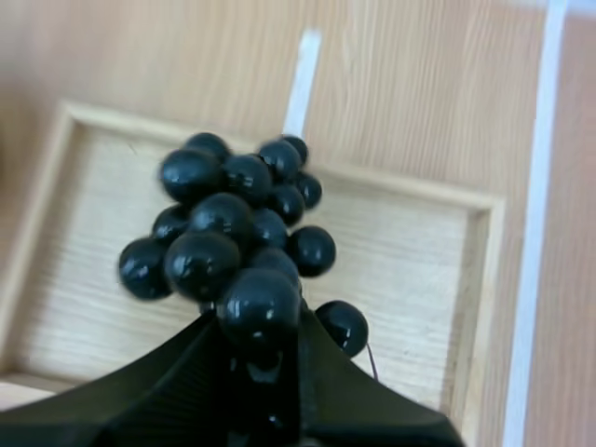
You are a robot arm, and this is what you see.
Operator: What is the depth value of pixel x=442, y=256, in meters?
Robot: 0.217 meters
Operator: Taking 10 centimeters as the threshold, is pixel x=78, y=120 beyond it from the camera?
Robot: yes
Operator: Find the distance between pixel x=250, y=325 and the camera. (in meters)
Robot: 0.092 meters
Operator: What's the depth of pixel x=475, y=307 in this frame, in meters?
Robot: 0.203 meters
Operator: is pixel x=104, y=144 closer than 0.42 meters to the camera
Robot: yes
